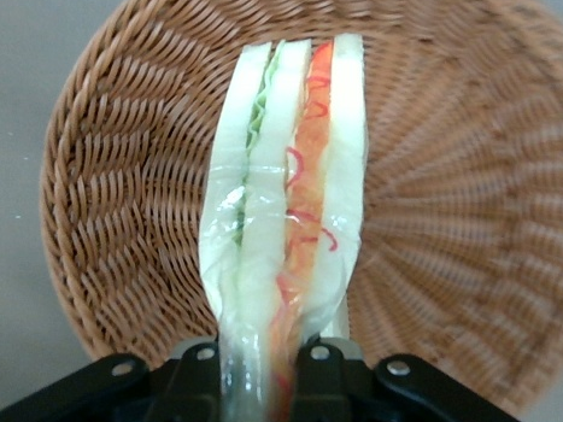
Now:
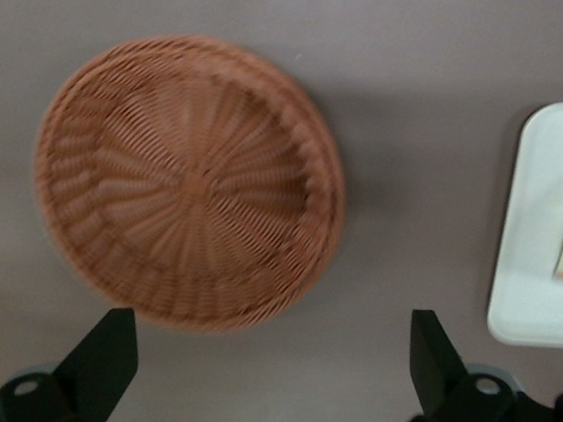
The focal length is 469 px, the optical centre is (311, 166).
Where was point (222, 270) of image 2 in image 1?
hidden
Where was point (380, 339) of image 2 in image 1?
out of view
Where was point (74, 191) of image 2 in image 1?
[110, 155]
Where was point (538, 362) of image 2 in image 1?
out of view
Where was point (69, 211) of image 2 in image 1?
[89, 189]
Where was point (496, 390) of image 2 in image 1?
on the gripper
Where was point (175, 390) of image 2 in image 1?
out of view
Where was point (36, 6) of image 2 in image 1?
out of view
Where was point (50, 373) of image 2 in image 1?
on the gripper
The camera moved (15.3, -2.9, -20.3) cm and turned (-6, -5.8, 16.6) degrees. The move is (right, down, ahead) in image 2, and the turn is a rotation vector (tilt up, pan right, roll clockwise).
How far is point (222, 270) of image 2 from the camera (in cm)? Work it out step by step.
Same point in image 1: hidden, so can't triangulate
Estimated depth ≈ 50.3 cm
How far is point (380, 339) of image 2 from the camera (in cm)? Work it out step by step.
Same point in image 1: out of view, so can't triangulate
Estimated depth ≈ 53.7 cm
